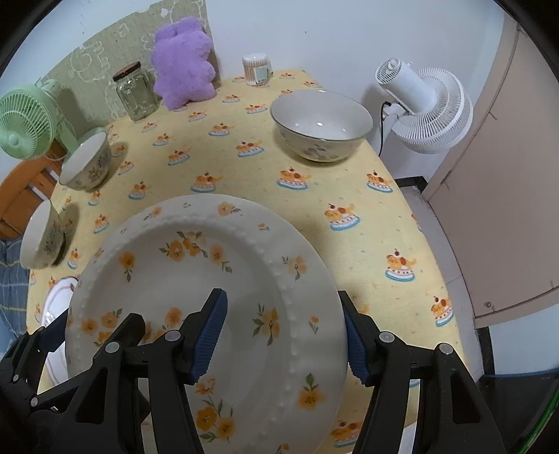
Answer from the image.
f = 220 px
How far is the point at column 448, row 129 from where the picture was taken? Roughly is fine.
about 338 mm
How far is the white fan located at column 426, row 104 from where the picture was taken? Roughly is fine.
about 371 mm
How far is the point at column 384, row 376 from where the picture was taken? Roughly is fine.
about 54 mm
How far is the point at column 265, row 402 from where the picture was taken? Roughly is fine.
about 84 mm
How far is the point at column 427, row 238 from where the picture was taken? Roughly is fine.
about 993 mm
How far is the point at column 266, row 421 from where the picture was taken? Roughly is fine.
about 71 mm
